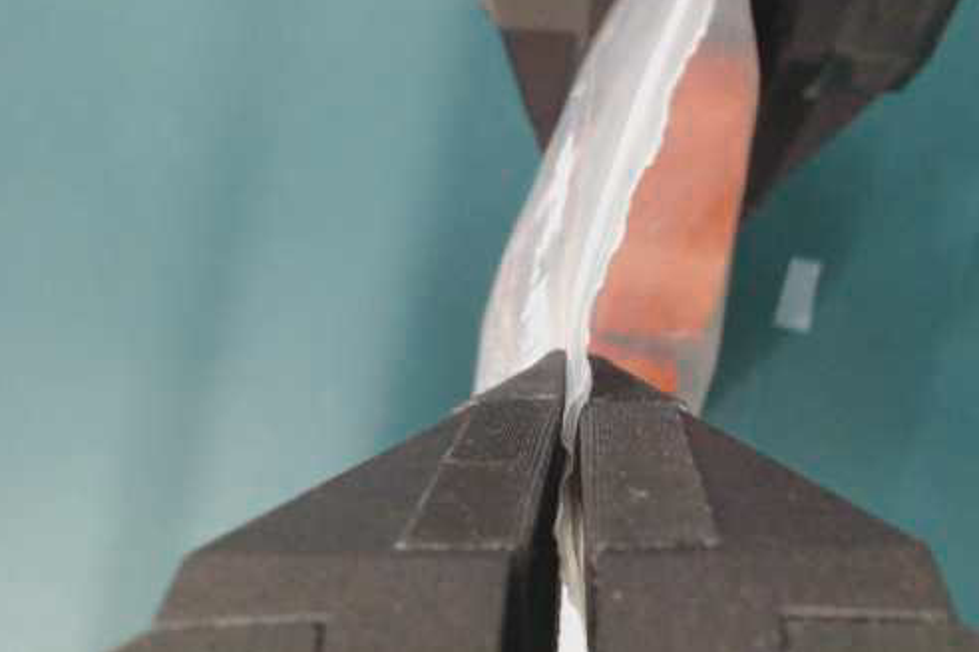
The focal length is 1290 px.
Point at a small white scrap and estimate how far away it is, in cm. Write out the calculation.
Pixel: (792, 317)
Edge pixels: (791, 331), (805, 259)
Span in the image = √((805 − 791)² + (331 − 259)²) = 73 px
Actual span ≈ 1.9 cm
Distance from the camera = focal length × actual span ÷ span in the image = 1290 × 1.9 ÷ 73 = 33.6 cm
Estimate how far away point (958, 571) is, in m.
0.348
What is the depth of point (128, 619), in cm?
35.2
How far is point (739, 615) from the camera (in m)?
0.081
